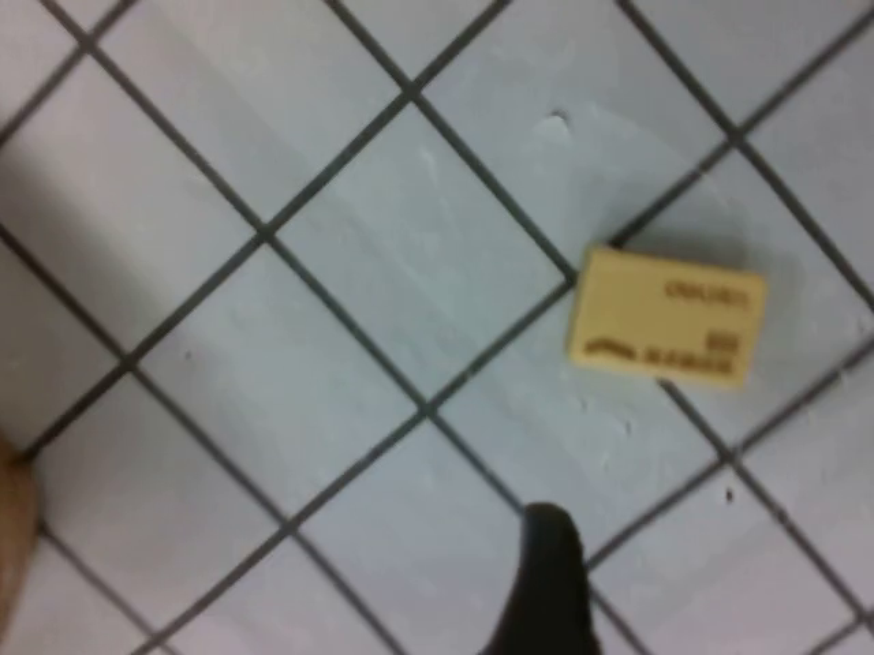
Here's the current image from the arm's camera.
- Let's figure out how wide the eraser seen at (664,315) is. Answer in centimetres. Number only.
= 2.5
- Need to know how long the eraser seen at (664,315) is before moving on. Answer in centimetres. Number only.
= 3.9
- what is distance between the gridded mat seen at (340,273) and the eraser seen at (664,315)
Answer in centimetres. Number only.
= 6.9
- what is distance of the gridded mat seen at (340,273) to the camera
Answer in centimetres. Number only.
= 17.8
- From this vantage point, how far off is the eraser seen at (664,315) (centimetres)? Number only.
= 17.4
